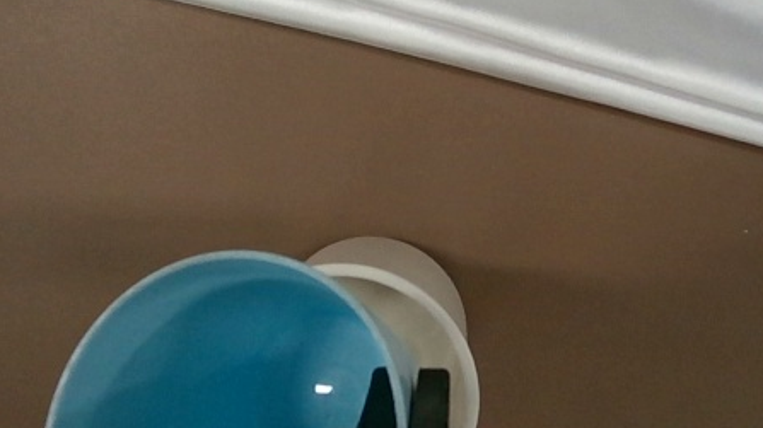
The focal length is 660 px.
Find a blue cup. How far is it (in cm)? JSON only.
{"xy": [236, 352], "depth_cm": 18.7}
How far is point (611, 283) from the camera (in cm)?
30.3
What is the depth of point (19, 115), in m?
0.30
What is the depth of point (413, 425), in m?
0.13
